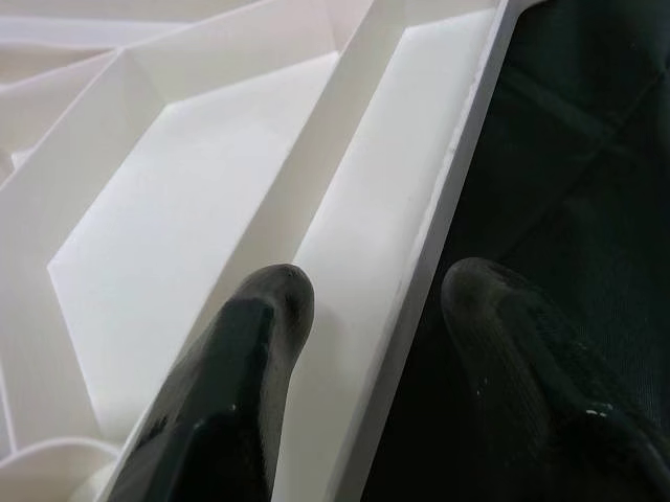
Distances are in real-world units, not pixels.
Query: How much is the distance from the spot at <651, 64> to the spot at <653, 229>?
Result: 7.7 centimetres
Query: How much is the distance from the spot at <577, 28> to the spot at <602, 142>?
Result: 6.4 centimetres
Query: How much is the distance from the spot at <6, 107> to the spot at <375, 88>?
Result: 19.8 centimetres
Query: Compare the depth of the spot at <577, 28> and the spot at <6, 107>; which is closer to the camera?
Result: the spot at <577, 28>
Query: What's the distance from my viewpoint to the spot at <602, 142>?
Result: 15.2 centimetres
